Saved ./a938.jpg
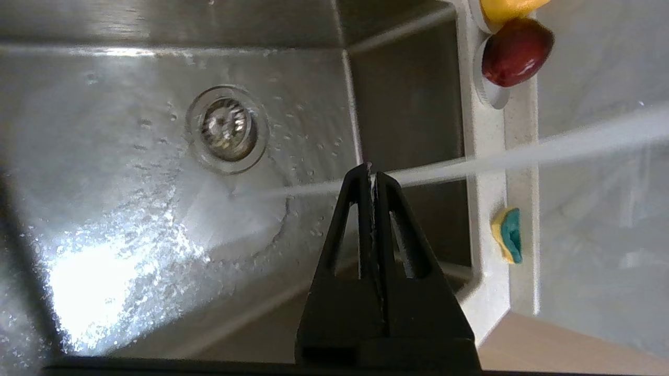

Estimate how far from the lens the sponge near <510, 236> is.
approx. 54.7 cm

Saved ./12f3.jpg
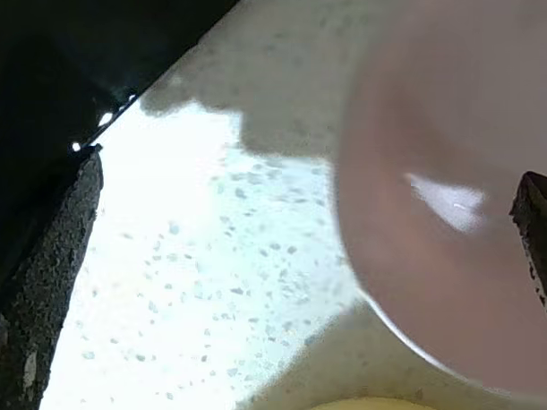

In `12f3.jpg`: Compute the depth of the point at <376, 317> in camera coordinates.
approx. 19.2 cm

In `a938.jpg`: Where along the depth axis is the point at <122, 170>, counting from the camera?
approx. 36.6 cm

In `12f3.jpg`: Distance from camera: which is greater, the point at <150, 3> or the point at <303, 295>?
the point at <303, 295>

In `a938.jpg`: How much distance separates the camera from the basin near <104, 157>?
approx. 35.5 cm

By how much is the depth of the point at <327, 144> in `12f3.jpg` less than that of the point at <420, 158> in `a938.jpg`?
36.6 cm

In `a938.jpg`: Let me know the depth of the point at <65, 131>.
approx. 33.0 cm

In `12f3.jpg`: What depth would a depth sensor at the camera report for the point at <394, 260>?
approx. 17.9 cm

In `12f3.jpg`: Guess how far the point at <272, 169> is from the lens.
approx. 17.5 cm

